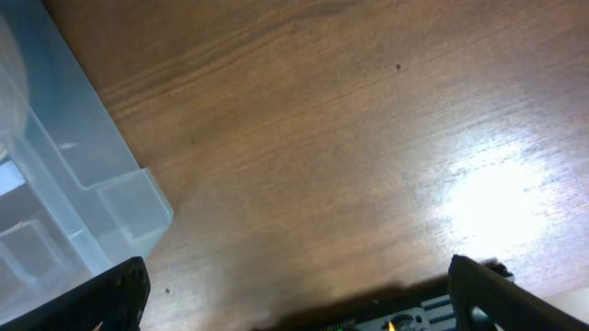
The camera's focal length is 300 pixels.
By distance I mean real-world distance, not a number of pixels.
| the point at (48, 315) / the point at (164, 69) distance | 11.4 inches |
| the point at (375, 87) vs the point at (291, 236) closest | the point at (375, 87) |
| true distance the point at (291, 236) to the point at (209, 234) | 3.9 inches |
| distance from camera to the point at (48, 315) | 2.4 inches |
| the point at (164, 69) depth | 12.0 inches |
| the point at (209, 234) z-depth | 14.0 inches |
